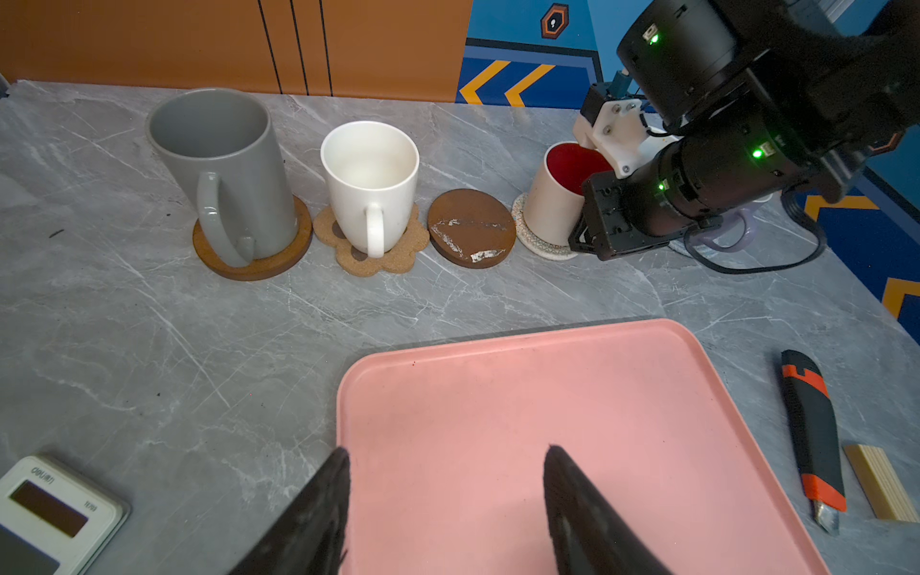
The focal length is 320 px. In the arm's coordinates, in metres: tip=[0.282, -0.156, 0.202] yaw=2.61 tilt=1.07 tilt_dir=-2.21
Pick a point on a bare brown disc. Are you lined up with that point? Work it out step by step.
Bare brown disc: at (471, 228)
Spot straight below the gripper: (398, 496)
Gap right in the image ≈ 0.066 m
Gap up in the image ≈ 0.252 m
Image right, in the arm's axes = (cos(yaw), sin(yaw)) = (cos(2.61), sin(2.61)) = (-0.862, 0.507)
Image up, in the arm's axes = (-sin(yaw), cos(yaw)) = (-0.507, -0.862)
Move = gap right × image right + gap up × image up = 0.066 × (-0.862, 0.507) + 0.252 × (-0.507, -0.862) = (-0.185, -0.184) m
Target = tip + move = (0.282, -0.156) + (-0.185, -0.184) = (0.097, -0.340) m
Distance to move = √((-0.185)² + (-0.184)²) = 0.261 m
Lined up (within 0.02 m)? 0.261 ≥ 0.02, so no
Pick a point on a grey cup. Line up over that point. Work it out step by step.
Grey cup: at (223, 163)
Spot straight below the gripper: (398, 496)
Gap right in the image ≈ -0.143 m
Gap up in the image ≈ 0.183 m
Image right, in the arm's axes = (cos(yaw), sin(yaw)) = (cos(2.61), sin(2.61)) = (-0.862, 0.507)
Image up, in the arm's axes = (-sin(yaw), cos(yaw)) = (-0.507, -0.862)
Move = gap right × image right + gap up × image up = -0.143 × (-0.862, 0.507) + 0.183 × (-0.507, -0.862) = (0.030, -0.230) m
Target = tip + move = (0.282, -0.156) + (0.030, -0.230) = (0.312, -0.386) m
Distance to move = √(0.030² + (-0.230)²) = 0.232 m
Lined up already (within 0.02 m)? 0.232 ≥ 0.02, so no
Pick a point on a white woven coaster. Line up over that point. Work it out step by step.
White woven coaster: at (541, 247)
Spot straight below the gripper: (398, 496)
Gap right in the image ≈ 0.154 m
Gap up in the image ≈ 0.241 m
Image right, in the arm's axes = (cos(yaw), sin(yaw)) = (cos(2.61), sin(2.61)) = (-0.862, 0.507)
Image up, in the arm's axes = (-sin(yaw), cos(yaw)) = (-0.507, -0.862)
Move = gap right × image right + gap up × image up = 0.154 × (-0.862, 0.507) + 0.241 × (-0.507, -0.862) = (-0.255, -0.130) m
Target = tip + move = (0.282, -0.156) + (-0.255, -0.130) = (0.027, -0.286) m
Distance to move = √((-0.255)² + (-0.130)²) = 0.286 m
Lined up already (within 0.02 m)? 0.286 ≥ 0.02, so no
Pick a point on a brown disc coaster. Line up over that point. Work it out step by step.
Brown disc coaster: at (268, 264)
Spot straight below the gripper: (398, 496)
Gap right in the image ≈ -0.140 m
Gap up in the image ≈ 0.181 m
Image right, in the arm's axes = (cos(yaw), sin(yaw)) = (cos(2.61), sin(2.61)) = (-0.862, 0.507)
Image up, in the arm's axes = (-sin(yaw), cos(yaw)) = (-0.507, -0.862)
Move = gap right × image right + gap up × image up = -0.140 × (-0.862, 0.507) + 0.181 × (-0.507, -0.862) = (0.029, -0.227) m
Target = tip + move = (0.282, -0.156) + (0.029, -0.227) = (0.311, -0.383) m
Distance to move = √(0.029² + (-0.227)²) = 0.229 m
Lined up already (within 0.02 m)? 0.229 ≥ 0.02, so no
